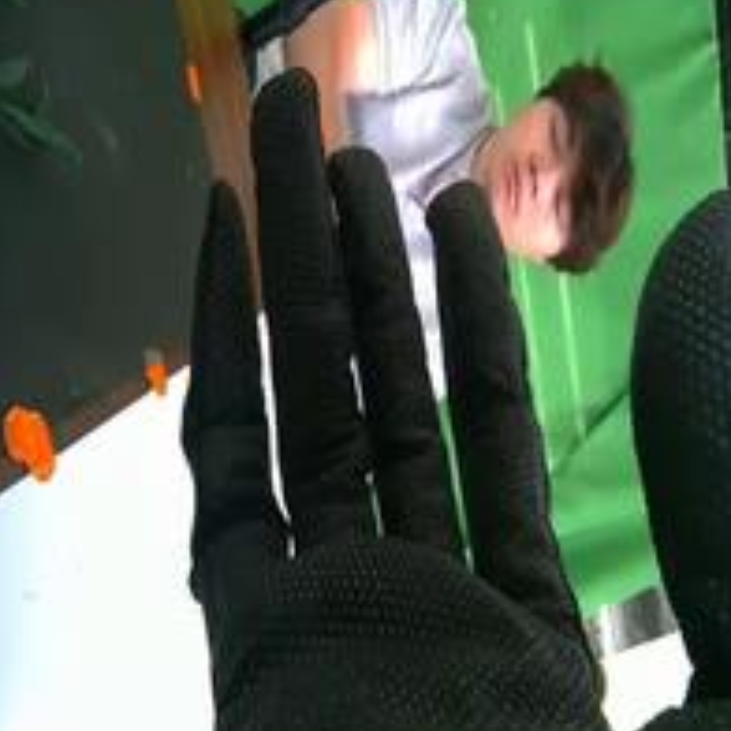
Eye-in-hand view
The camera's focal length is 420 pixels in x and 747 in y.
**Question:** distance from the spot at [177, 61] to the spot at [665, 65]?
(A) 1.323 m (B) 0.886 m (C) 0.593 m
**Answer:** A

**Question:** Is the spot at [87, 729] farther from the camera than the spot at [665, 65], or is it the other way around?
(A) the spot at [87, 729] (B) the spot at [665, 65]
**Answer:** B

**Question:** Along the viewing direction, how far away is the spot at [579, 557]?
(A) 0.809 m (B) 1.510 m
**Answer:** B

**Question:** If I'm looking through this camera, how far away is the spot at [136, 497]?
(A) 0.148 m (B) 0.234 m
**Answer:** B

**Question:** Determine whether the spot at [602, 565] is positioned at a distance of less than 4 m from the camera.
(A) Yes (B) No
**Answer:** A

**Question:** What depth would a depth sensor at the camera report for the spot at [177, 61]?
(A) 0.347 m (B) 0.229 m
**Answer:** A

**Question:** Using depth, how far is the spot at [550, 50] from the spot at [136, 497]?
(A) 0.630 m (B) 1.291 m
**Answer:** B

**Question:** Can you measure the spot at [602, 565] to the spot at [87, 729]?
(A) 5.723 m (B) 10.577 m (C) 1.676 m (D) 3.097 m
**Answer:** C

